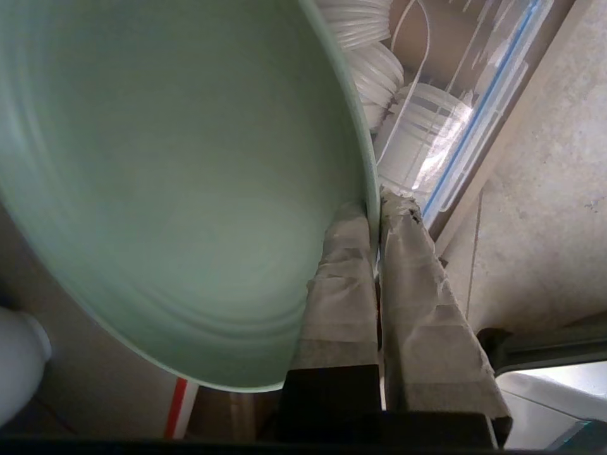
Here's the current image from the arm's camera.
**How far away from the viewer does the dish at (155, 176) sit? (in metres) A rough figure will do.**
About 0.20 m

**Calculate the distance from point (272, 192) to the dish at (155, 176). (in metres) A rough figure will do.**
About 0.06 m

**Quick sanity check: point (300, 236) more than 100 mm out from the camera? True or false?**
True

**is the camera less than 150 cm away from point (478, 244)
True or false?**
True

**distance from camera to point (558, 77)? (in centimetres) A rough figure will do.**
About 53 cm

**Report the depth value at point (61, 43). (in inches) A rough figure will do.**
About 7 in

